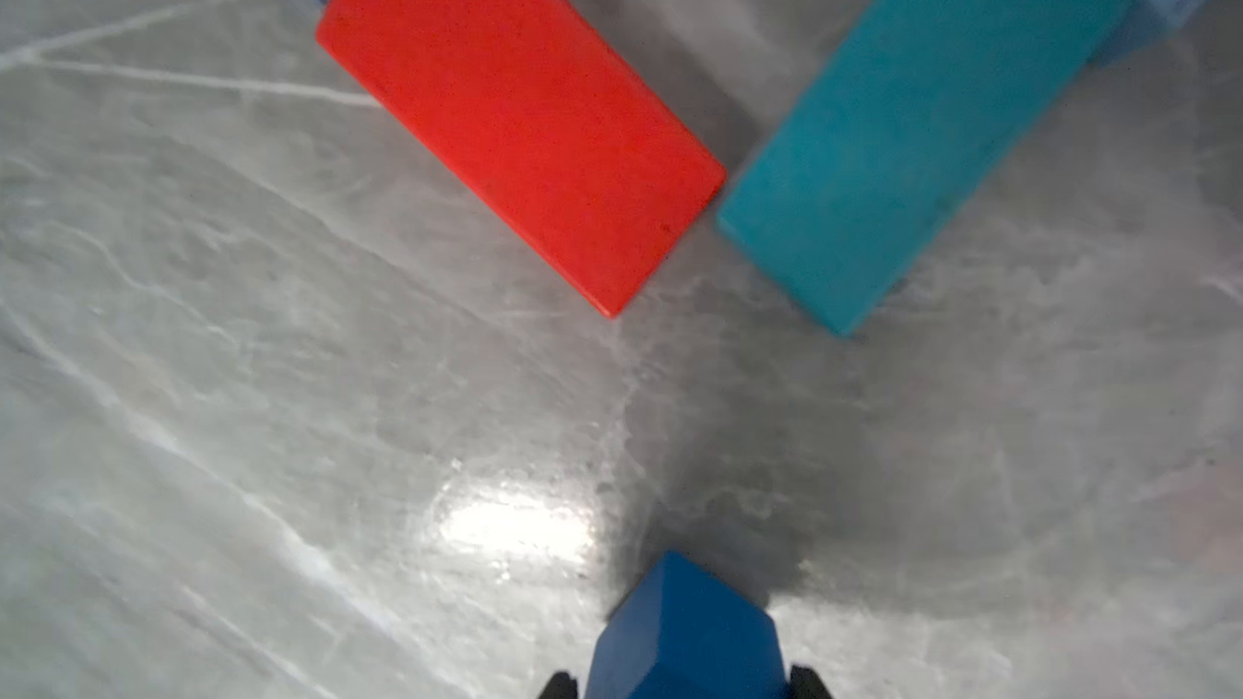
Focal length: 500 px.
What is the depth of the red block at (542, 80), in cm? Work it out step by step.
Actual span ≈ 3.0 cm
Edges: (454, 173), (593, 28)
Apparent span = √((593 - 454)² + (173 - 28)²) = 201 px
Distance = focal length · actual span / apparent span = 500 · 3.0 / 201 = 7.5 cm
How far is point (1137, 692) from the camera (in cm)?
11.5
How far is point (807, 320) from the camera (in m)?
0.097
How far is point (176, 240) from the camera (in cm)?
9.9
